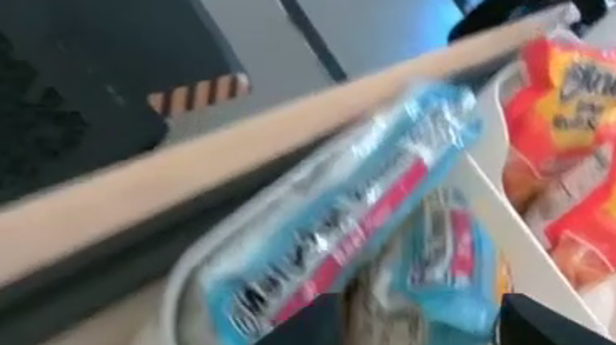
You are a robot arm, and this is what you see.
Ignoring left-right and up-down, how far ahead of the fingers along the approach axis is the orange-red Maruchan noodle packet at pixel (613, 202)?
about 157 millimetres
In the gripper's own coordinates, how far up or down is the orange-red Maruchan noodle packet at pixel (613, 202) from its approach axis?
24 millimetres down
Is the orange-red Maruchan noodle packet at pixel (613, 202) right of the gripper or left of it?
right
